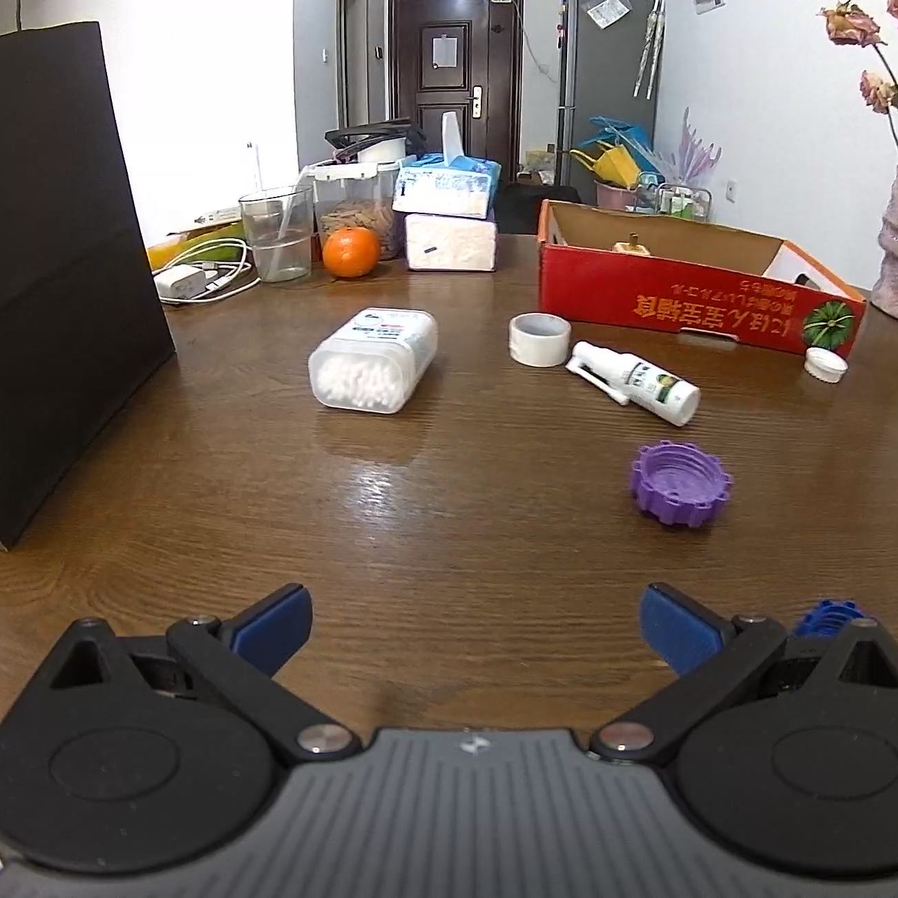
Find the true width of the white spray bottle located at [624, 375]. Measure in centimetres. 3.3 centimetres.
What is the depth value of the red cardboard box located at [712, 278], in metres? 0.392 metres.
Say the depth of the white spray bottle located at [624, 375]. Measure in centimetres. 33.0 centimetres.
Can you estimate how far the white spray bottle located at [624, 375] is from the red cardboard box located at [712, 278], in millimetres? 157 millimetres.
